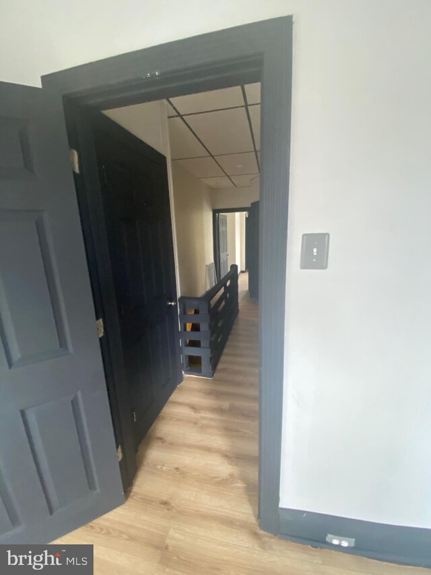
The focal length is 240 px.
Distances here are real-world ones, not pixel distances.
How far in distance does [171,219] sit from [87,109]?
1151mm

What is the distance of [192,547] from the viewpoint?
1.17 metres

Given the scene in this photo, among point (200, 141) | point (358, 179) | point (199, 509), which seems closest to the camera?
point (358, 179)

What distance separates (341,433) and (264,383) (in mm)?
402

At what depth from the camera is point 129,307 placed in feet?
5.16

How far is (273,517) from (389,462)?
0.63 metres

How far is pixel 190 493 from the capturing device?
143cm

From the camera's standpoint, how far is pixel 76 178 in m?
1.09

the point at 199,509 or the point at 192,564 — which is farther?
the point at 199,509

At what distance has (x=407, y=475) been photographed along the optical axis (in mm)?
1016

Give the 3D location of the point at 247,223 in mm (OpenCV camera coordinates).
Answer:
(755, -1510, 5574)

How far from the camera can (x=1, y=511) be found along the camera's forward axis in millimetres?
1048

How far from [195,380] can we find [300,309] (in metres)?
1.93

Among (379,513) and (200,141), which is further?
(200,141)

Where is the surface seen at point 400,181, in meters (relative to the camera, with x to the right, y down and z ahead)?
(0.63, -0.36, 0.80)

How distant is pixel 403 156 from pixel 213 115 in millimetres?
1717

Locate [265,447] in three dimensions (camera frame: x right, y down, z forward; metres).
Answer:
(0.24, 0.75, 1.11)

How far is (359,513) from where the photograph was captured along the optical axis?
1.10 metres

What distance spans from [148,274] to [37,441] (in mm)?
1129

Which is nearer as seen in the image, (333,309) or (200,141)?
(333,309)

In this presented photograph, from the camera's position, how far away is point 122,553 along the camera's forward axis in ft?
3.77

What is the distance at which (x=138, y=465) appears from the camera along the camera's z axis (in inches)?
63.4

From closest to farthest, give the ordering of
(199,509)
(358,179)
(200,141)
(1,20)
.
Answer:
(358,179)
(1,20)
(199,509)
(200,141)
